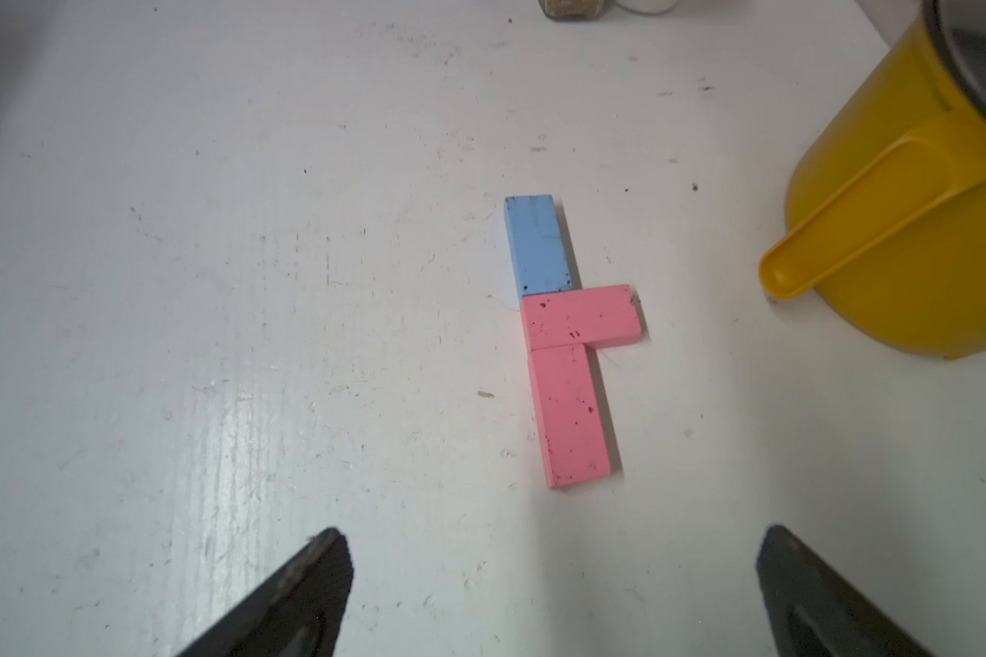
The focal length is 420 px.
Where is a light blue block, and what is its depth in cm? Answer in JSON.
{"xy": [530, 213], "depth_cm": 23.8}
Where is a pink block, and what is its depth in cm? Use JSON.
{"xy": [576, 461], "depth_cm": 18.8}
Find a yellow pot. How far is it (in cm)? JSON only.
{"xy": [961, 238], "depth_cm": 18.0}
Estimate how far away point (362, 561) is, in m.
0.173
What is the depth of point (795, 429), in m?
0.226
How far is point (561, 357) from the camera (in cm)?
20.7
